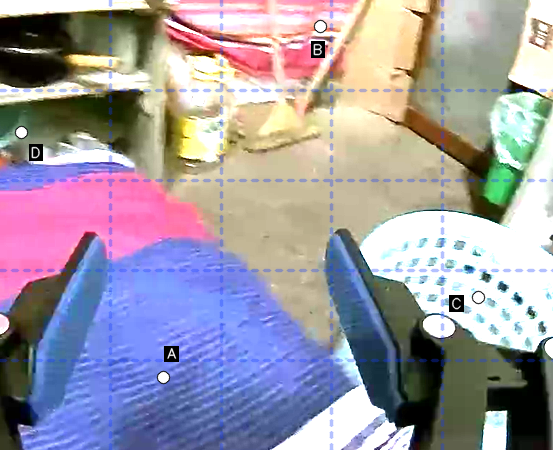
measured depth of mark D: 0.944 metres.
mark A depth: 0.247 metres.
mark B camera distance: 1.565 metres.
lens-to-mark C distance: 0.458 metres.
